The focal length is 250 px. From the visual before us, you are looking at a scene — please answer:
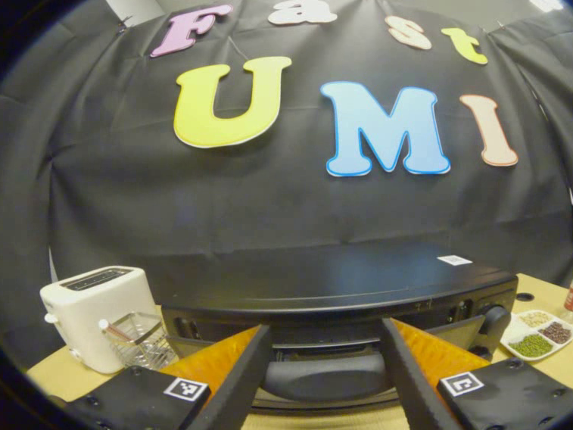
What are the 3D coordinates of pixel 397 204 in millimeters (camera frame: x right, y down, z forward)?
(282, -30, 568)

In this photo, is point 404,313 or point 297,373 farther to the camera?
point 404,313

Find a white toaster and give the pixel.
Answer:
(94,314)

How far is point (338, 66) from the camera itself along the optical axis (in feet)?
1.999

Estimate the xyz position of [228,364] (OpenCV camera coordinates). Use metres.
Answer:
(-0.032, 0.084, 0.097)

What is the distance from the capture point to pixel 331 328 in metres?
0.171

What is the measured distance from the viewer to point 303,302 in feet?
0.625

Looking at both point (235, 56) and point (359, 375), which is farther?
point (235, 56)

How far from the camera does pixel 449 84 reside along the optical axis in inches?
23.15

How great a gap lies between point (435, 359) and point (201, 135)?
0.672 metres

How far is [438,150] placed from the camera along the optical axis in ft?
1.865

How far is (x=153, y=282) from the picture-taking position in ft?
1.911

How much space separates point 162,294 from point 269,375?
1.951 feet

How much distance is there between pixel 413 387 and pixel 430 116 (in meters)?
0.765

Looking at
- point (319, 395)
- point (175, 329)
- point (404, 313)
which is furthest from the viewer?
point (175, 329)

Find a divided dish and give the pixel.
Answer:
[540,334]

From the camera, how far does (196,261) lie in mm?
580

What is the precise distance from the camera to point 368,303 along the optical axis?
6.79 inches

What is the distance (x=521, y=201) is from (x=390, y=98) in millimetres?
597

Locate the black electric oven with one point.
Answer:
(332, 285)
